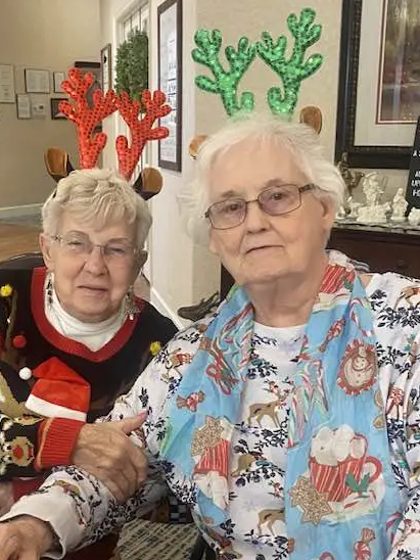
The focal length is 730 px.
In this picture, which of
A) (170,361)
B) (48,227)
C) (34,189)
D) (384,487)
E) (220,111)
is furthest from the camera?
(34,189)

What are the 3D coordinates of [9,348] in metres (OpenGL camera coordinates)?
(-0.43, -0.15, -1.53)

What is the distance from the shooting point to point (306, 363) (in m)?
1.22

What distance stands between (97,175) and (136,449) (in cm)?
61

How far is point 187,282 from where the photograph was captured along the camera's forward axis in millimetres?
3965

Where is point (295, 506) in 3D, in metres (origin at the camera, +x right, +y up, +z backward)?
(0.14, -0.36, -1.14)

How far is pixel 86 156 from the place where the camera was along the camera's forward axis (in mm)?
1759

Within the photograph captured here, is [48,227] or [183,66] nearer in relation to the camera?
[48,227]

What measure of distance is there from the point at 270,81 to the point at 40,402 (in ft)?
7.61

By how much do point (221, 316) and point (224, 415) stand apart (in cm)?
22

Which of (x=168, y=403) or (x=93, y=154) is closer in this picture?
(x=168, y=403)

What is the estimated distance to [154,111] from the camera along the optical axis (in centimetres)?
174

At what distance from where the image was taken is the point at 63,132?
10465 millimetres

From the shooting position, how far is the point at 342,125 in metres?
3.28

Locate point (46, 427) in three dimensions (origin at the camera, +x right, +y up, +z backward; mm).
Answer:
(-301, -272, -1311)

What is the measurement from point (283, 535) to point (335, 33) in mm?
2579

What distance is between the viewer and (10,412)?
149 cm

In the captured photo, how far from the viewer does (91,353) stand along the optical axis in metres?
1.55

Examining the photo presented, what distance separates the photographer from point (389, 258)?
107 inches

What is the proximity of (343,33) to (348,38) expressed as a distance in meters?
0.03

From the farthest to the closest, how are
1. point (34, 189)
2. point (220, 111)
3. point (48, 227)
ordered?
point (34, 189) > point (220, 111) > point (48, 227)

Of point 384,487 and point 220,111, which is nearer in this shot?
point 384,487

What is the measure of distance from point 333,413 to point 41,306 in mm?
722
